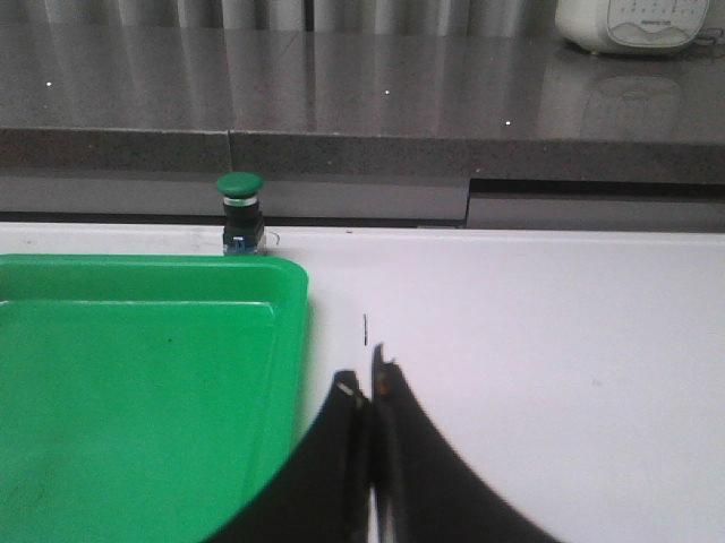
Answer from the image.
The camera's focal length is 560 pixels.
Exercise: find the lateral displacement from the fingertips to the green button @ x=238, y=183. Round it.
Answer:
10 centimeters left
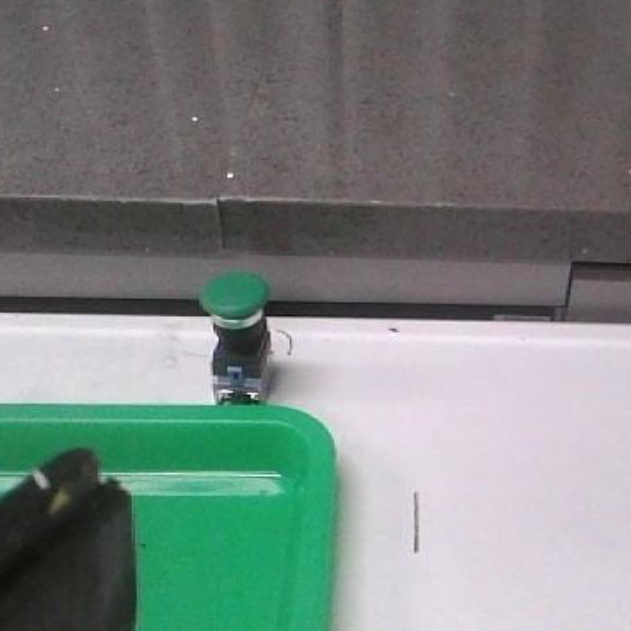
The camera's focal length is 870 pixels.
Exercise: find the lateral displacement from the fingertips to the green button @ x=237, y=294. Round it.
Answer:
9 centimeters left
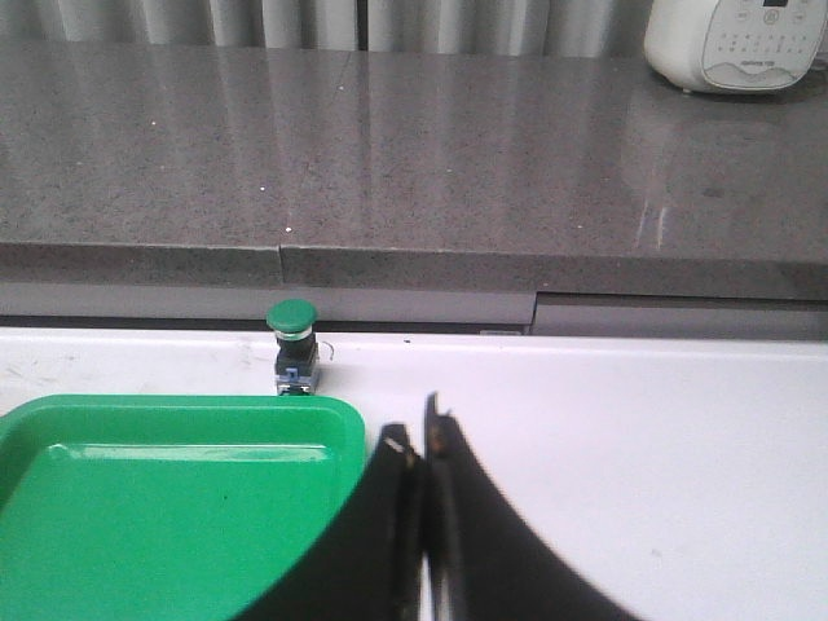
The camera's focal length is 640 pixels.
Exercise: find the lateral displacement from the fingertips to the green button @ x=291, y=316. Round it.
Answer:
10 centimeters left
